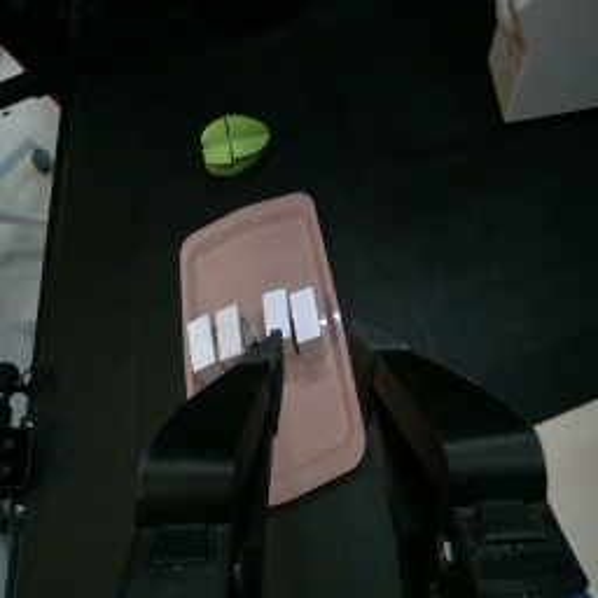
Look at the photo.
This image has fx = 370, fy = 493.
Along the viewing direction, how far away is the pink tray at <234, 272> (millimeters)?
Depth: 344 mm.
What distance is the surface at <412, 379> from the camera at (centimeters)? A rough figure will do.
The depth is 10 cm.
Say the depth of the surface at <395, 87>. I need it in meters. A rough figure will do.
Roughly 0.39 m from the viewpoint.
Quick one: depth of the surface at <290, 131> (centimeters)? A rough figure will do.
40 cm.
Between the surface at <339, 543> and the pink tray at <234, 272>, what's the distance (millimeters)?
193 mm or so.
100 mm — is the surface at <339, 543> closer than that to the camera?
Nope
